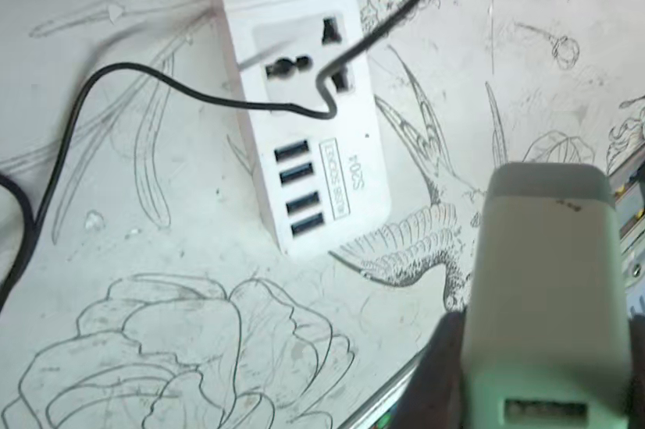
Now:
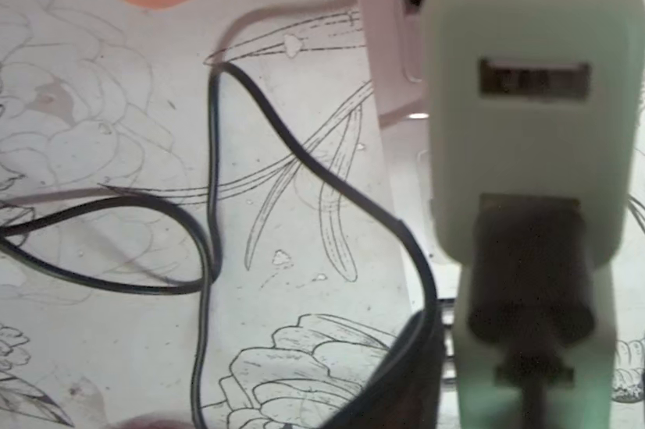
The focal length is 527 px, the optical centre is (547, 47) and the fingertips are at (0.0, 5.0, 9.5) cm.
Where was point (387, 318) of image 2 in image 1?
[201, 258]
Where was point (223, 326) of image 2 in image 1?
[16, 328]
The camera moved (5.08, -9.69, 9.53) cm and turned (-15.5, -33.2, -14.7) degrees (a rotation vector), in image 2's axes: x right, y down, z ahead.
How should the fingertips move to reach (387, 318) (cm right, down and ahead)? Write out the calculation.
Match in image 1: (201, 258)
Lens distortion: small
With the camera's turn undone = (201, 258) rotated by (15.5, 33.2, 14.7) degrees = (536, 43)
Shift in y = 43 - 318 = -275 px
Pixels from centre = 43 - 47 = -4 px
Depth = (focal length · move down - pixels from centre · move ahead) / shift = (527 · (-9.69) - (-4) · 9.53) / (-275) = (-5106.63 - (-38.12)) / (-275) = -5068.51 / (-275) = 18.4 cm
Right of the camera ≈ -5.6 cm
Down from the camera ≈ 8.9 cm
From the fingertips = (right, down, depth) - fingertips = (-5.6, 8.9, 18.4) - (0.0, 5.0, 9.5) = (-5.6, 3.9, 8.9) cm
Between the fingers? no
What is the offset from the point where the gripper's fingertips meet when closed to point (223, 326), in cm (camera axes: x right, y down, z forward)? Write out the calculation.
Match in image 1: (16, 328)
Lens distortion: small
With the camera's turn undone = (16, 328) rotated by (15.5, 33.2, 14.7) degrees = (429, 49)
Shift in y = 49 - 326 = -277 px
Pixels from centre = 49 - 47 = 2 px
Depth = (focal length · move down - pixels from centre · move ahead) / shift = (527 · (-9.69) - 2 · 9.53) / (-277) = (-5106.63 - 19.06) / (-277) = -5125.69 / (-277) = 18.5 cm
Right of the camera ≈ -11.4 cm
Down from the camera ≈ 9.2 cm
From the fingertips = (right, down, depth) - fingertips = (-11.4, 9.2, 18.5) - (0.0, 5.0, 9.5) = (-11.4, 4.2, 9.0) cm
Between the fingers? no
